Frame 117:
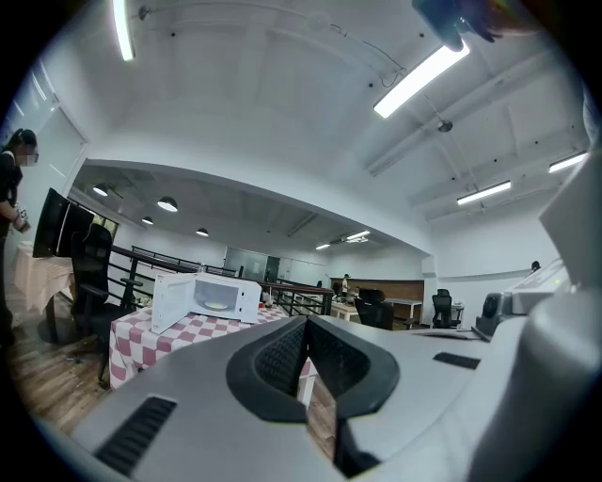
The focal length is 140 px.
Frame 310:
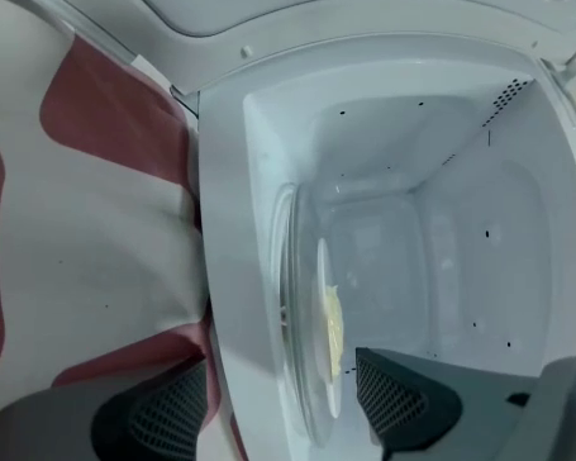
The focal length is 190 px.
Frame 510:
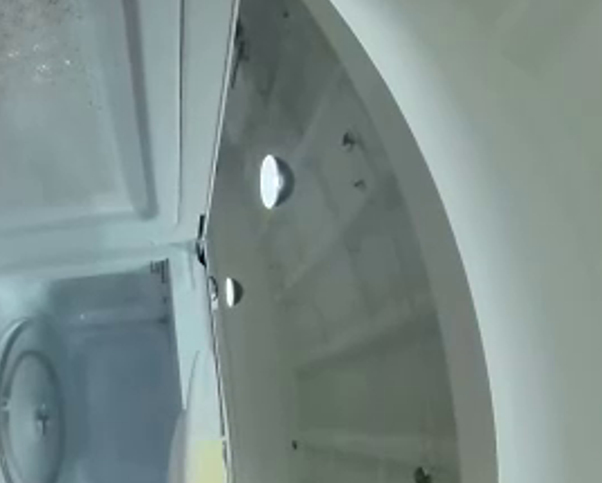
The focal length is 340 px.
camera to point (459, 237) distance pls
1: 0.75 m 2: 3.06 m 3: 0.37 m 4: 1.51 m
4
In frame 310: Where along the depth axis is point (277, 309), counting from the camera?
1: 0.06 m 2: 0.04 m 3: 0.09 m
3
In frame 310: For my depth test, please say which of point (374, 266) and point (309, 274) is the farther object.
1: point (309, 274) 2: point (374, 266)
2
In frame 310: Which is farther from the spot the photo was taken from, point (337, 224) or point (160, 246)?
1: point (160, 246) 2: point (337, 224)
2
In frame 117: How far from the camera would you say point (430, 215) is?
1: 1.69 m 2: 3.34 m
2
